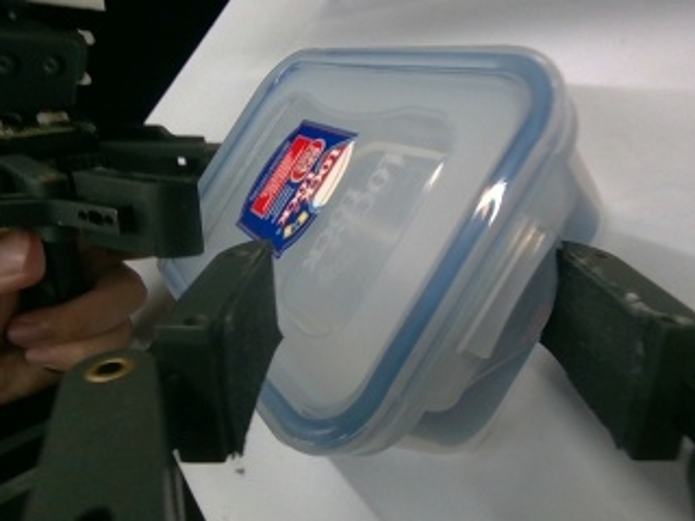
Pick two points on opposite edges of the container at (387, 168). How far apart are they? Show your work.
True span ≈ 10.4 cm
Opposite edges: (370, 51), (370, 450)
Span in the image = 450 - 51 = 399 px
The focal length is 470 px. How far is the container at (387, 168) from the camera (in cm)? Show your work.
Distance from the camera = focal length * true span / span in the image = 470 * 10.4 / 399 = 12.3 cm
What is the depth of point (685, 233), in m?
0.109
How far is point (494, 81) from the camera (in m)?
0.091
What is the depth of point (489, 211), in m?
0.096
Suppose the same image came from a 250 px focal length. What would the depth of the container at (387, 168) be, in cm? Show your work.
Distance from the camera = focal length * true span / span in the image = 250 * 10.4 / 399 = 6.5 cm
